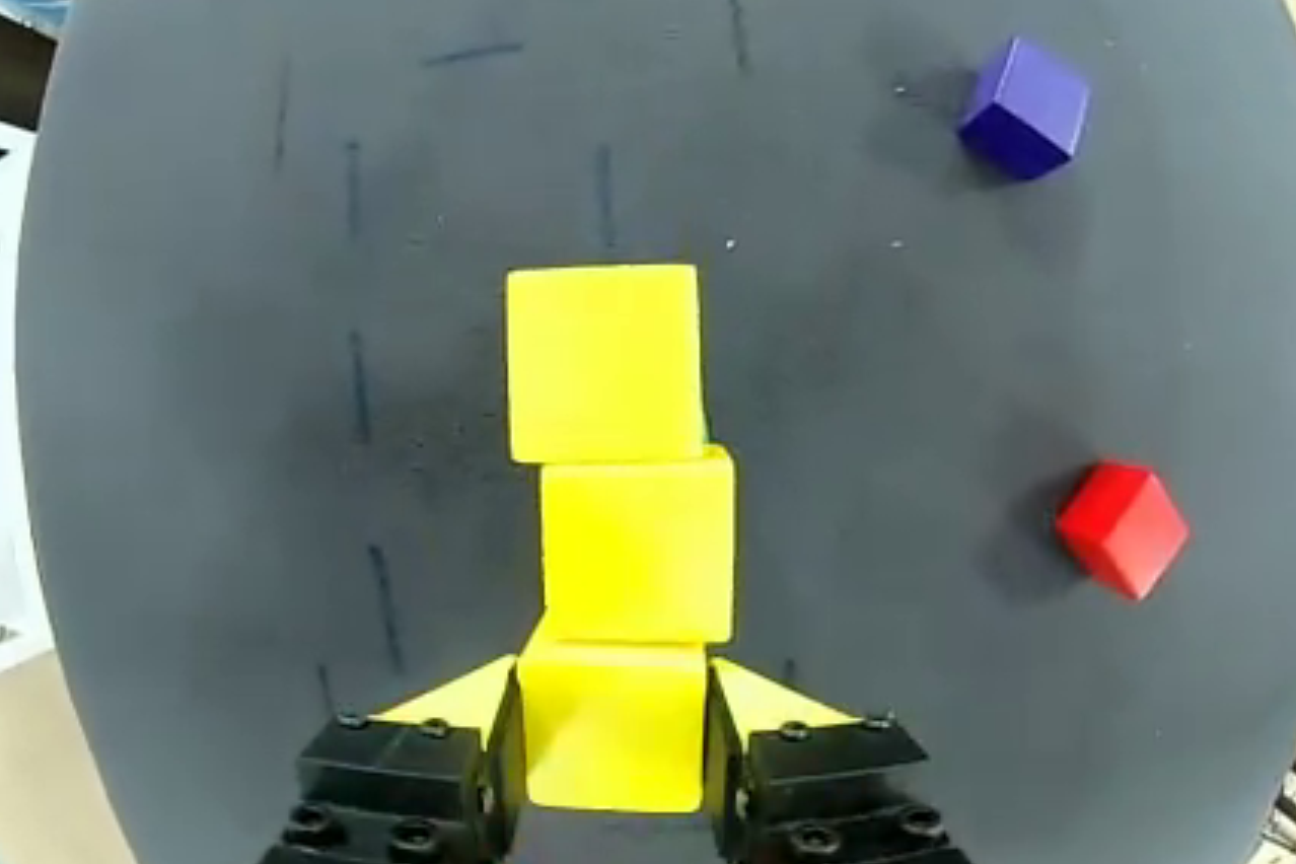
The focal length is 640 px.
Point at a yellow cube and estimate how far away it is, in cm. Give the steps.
Pixel: (603, 351)
Edge pixels: (600, 266), (608, 460)
Apparent span = sqrt((608 - 600)^2 + (460 - 266)^2) = 194 px
Real span ≈ 2.9 cm
Depth = focal length * real span / apparent span = 640 * 2.9 / 194 = 9.6 cm
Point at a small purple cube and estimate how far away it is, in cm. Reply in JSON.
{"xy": [1023, 120], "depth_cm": 13.9}
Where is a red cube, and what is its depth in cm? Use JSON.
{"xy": [1118, 524], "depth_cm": 14.3}
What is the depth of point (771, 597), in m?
0.185
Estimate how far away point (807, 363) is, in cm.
17.9
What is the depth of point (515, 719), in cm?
9.3
